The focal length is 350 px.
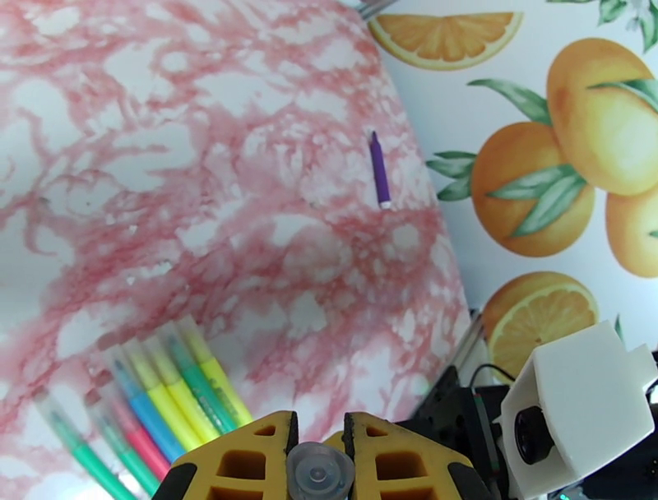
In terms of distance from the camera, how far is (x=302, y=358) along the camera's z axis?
0.316 metres

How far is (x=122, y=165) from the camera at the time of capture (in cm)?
22.3

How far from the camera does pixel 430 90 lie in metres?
0.634

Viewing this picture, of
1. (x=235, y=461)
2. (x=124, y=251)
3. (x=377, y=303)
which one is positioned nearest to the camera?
(x=235, y=461)

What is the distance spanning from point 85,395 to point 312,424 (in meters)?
0.212

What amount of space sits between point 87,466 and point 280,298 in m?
0.222

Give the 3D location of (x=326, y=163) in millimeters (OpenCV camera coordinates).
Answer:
(6, -107, 404)

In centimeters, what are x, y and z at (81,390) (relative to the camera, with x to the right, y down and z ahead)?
(-15.5, 8.8, 17.0)

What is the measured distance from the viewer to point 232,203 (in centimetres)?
29.5

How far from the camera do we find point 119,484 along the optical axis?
0.158m

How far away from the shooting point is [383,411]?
1.280 ft

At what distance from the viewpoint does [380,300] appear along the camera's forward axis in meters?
0.426

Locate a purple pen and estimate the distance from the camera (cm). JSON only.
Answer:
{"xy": [379, 168], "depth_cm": 47.4}

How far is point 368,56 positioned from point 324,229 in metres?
0.406

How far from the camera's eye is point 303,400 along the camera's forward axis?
1.003ft

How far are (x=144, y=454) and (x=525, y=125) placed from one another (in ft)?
2.379

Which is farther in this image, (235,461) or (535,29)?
(535,29)

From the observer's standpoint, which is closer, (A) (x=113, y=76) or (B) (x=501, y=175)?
(A) (x=113, y=76)
